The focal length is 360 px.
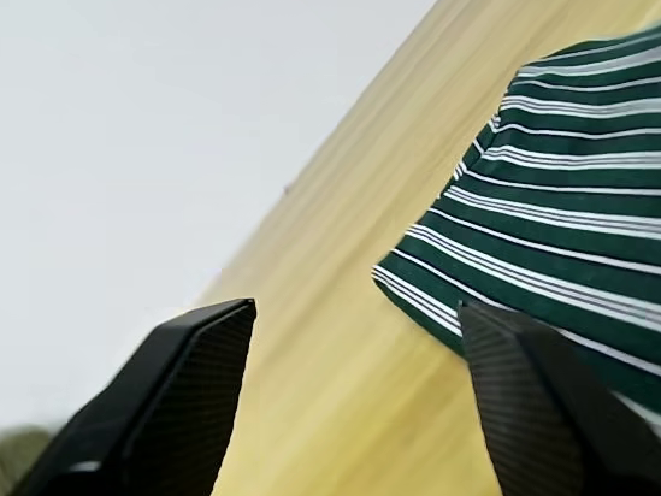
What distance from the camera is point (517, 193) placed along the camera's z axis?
0.203 m

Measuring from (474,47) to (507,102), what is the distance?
191mm

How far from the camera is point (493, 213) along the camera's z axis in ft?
0.680

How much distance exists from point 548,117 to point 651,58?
0.054 metres

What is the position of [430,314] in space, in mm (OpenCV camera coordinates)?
(54, 36, 193)

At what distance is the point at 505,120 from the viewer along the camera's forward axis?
0.253 metres

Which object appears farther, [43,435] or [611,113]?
[43,435]

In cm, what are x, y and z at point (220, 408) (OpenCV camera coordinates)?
(-2.4, 3.5, 7.8)

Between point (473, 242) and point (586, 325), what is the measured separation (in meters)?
0.082

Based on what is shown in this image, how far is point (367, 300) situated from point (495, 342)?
184 mm

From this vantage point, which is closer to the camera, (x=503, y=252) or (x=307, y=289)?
(x=503, y=252)

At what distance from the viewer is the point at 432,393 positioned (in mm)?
166

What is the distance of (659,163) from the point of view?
15.2 centimetres

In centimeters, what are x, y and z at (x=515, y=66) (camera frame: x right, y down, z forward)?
(15.6, -15.1, 31.1)

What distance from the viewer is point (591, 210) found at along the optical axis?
0.162m

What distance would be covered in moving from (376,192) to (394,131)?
11.2 centimetres

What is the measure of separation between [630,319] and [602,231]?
4.4cm

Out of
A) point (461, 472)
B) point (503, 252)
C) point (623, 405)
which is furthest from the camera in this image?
point (503, 252)

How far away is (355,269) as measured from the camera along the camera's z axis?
299 millimetres

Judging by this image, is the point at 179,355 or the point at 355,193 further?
the point at 355,193

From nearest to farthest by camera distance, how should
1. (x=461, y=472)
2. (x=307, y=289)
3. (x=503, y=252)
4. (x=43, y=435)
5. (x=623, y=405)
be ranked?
(x=623, y=405)
(x=461, y=472)
(x=503, y=252)
(x=307, y=289)
(x=43, y=435)

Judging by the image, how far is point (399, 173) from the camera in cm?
35.8

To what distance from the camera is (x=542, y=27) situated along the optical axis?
321 millimetres
